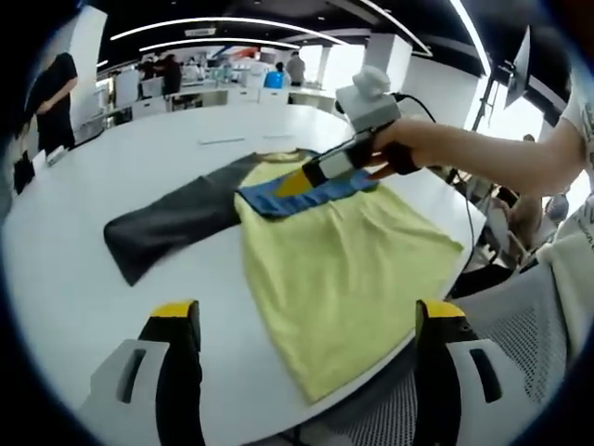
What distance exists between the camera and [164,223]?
0.203 m

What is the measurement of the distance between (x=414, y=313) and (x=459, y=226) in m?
0.334

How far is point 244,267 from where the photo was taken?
198mm

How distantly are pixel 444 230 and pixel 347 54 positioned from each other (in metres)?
5.772

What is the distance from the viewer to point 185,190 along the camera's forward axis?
26.8 cm

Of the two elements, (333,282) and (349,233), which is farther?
(349,233)

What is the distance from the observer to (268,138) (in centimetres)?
53.2

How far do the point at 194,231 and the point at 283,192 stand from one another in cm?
12.1

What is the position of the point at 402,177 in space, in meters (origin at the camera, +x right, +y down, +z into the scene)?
(0.274, -0.122, 0.507)

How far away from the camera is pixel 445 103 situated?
2924 millimetres

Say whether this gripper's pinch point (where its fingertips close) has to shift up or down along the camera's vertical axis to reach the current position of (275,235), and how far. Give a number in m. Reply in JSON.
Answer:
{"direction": "up", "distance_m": 0.033}

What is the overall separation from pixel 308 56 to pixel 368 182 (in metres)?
6.489

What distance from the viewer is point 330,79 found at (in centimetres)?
447.6

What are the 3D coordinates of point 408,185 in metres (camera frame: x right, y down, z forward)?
(0.279, -0.097, 0.480)

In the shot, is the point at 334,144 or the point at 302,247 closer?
the point at 302,247

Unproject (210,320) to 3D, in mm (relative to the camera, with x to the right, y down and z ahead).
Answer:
(-86, 89, 147)

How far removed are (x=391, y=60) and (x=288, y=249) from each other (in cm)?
446.1

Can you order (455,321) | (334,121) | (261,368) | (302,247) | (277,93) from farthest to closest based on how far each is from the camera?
(277,93) > (334,121) > (302,247) > (261,368) > (455,321)

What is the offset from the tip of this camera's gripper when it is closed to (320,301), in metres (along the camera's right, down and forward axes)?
(0.017, 0.027, 0.054)

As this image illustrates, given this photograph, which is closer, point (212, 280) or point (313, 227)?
point (212, 280)

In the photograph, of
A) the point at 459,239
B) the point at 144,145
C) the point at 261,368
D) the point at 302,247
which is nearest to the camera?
the point at 261,368

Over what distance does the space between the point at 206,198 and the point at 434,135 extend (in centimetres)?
31.1

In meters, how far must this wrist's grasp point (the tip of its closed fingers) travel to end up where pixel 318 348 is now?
0.061

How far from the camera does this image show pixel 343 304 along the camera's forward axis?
180 mm

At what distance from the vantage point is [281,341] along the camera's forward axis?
0.144 metres

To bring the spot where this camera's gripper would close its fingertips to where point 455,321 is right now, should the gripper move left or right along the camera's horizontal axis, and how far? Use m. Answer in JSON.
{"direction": "right", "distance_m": 0.076}

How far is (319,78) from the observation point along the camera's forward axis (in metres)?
4.667
